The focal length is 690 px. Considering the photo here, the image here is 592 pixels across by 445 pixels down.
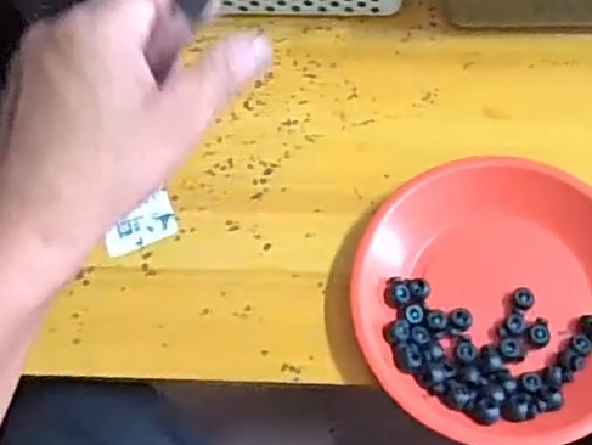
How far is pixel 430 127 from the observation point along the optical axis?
1.759 ft

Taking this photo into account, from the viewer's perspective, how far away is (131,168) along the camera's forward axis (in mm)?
292

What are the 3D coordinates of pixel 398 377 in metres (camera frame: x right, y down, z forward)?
(0.066, 0.095, 0.434)

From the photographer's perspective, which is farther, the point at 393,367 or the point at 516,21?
the point at 516,21

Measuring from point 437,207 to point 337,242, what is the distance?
0.077 metres

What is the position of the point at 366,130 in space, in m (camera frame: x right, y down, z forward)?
(0.058, -0.073, 0.542)

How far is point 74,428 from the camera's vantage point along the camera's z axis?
50.9cm

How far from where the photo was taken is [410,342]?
0.447 m

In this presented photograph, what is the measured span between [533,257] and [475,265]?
4.0 cm

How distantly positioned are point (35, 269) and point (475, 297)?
0.287m

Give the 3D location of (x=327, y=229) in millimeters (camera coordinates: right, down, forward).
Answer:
(26, 4, 513)

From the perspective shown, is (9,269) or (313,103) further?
(313,103)

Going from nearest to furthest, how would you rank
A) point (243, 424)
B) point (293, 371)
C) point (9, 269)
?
point (9, 269) < point (293, 371) < point (243, 424)

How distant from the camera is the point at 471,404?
42.2 cm

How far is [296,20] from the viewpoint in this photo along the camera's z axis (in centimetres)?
59.6

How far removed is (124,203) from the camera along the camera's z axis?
0.293m

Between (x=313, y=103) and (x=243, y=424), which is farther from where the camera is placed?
(x=243, y=424)

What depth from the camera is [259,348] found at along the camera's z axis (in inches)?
18.89

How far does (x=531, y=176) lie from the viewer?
465 millimetres

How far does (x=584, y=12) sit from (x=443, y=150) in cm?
16.9

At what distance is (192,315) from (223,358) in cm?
3.9

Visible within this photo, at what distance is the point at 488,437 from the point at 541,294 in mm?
104

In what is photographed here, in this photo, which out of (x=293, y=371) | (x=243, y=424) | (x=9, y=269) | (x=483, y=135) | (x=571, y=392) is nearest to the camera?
(x=9, y=269)
